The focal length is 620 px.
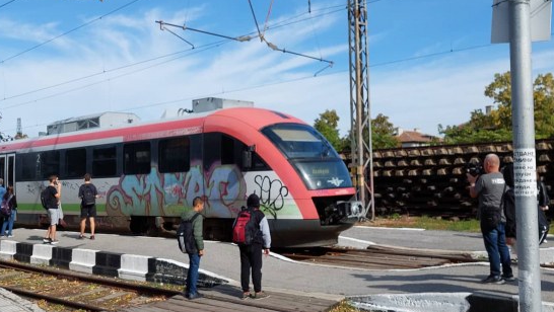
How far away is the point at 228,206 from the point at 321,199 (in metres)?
2.12

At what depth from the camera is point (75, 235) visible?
1605 cm

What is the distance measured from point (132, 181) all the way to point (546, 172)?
38.4ft

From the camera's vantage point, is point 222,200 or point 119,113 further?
point 119,113

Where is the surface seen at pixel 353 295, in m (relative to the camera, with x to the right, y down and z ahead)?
(1.05, 1.91, 8.53)

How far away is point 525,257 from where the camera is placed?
373 centimetres

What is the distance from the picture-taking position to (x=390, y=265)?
37.4 ft

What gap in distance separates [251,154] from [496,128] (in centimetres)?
4482

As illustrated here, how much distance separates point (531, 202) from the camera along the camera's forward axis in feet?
12.2

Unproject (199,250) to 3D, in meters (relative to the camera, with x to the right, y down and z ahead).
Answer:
(-1.12, 1.37, 8.92)

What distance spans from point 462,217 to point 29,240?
13.0m

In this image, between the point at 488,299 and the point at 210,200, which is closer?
the point at 488,299

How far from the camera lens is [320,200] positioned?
1238 cm

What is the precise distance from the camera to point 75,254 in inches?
507

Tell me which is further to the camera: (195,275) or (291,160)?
(291,160)

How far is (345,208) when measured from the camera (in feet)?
41.3

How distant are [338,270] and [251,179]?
3158mm

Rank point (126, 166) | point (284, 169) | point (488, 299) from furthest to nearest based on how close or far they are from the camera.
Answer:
point (126, 166)
point (284, 169)
point (488, 299)

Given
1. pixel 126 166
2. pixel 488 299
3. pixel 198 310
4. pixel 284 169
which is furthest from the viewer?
pixel 126 166

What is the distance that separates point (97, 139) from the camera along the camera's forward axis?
17065 millimetres

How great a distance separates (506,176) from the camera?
27.7ft

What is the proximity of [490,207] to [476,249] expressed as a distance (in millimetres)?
5080

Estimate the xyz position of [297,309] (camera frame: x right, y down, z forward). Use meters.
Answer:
(0.27, 1.97, 7.96)
